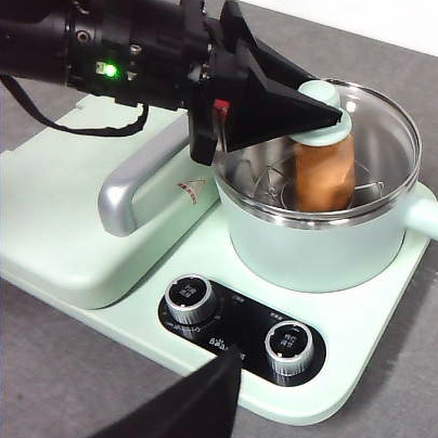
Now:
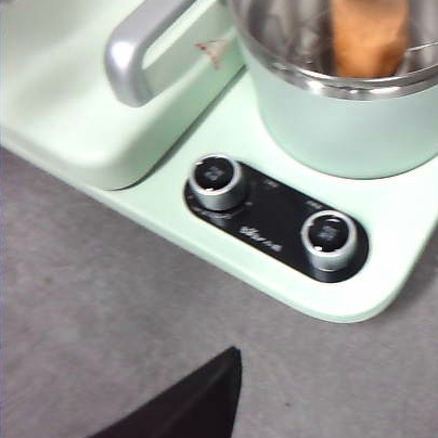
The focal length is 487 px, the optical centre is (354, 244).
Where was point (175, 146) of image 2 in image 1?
[152, 268]
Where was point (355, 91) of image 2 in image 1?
[312, 223]
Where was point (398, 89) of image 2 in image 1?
[348, 220]
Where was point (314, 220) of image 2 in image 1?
[276, 330]
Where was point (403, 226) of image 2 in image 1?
[355, 333]
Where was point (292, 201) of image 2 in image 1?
[257, 313]
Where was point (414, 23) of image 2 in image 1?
[362, 167]
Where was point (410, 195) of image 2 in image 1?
[360, 306]
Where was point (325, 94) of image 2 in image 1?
[287, 226]
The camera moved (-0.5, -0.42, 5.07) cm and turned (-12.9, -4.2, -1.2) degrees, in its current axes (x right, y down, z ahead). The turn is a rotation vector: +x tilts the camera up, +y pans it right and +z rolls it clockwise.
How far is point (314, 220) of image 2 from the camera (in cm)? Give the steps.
Same point in image 1: (276, 330)
Lens distortion: small
Corrected for the turn = (276, 330) rotated by (12.9, 4.2, 1.2) degrees = (313, 218)
Parallax in y = 218 - 220 = -2 px, too small to triangulate
Depth: about 30.0 cm
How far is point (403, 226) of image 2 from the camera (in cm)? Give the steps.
Same point in image 1: (355, 333)
Lens distortion: small
Corrected for the turn = (355, 333) rotated by (12.9, 4.2, 1.2) degrees = (390, 223)
Parallax in x = 390 - 403 = -13 px
Pixels from centre = 390 - 354 = 36 px
Depth = (focal length * move right - pixels from centre * move ahead) / parallax = (487 * (-0.5) - 36 * 5.07) / (-13) = (-243.5 - 182.52) / (-13) = -426.02 / (-13) = 32.8 cm
